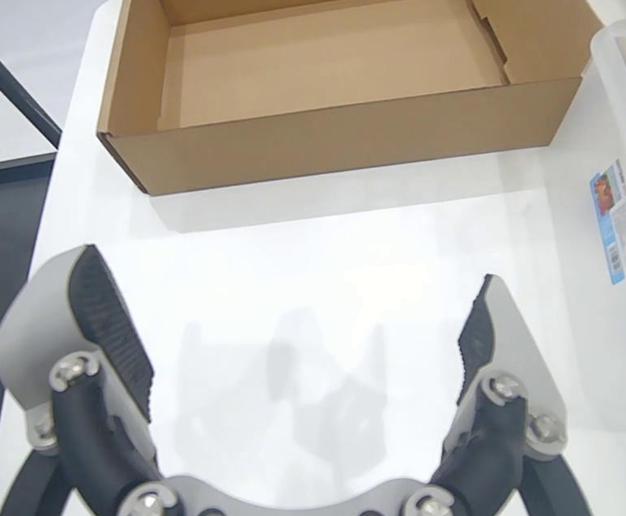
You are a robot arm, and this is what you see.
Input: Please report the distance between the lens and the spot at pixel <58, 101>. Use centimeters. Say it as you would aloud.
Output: Ninety-five centimetres.
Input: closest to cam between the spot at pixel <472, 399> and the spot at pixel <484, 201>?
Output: The spot at pixel <472, 399>.
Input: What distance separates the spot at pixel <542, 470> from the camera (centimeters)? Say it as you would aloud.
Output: Eight centimetres.
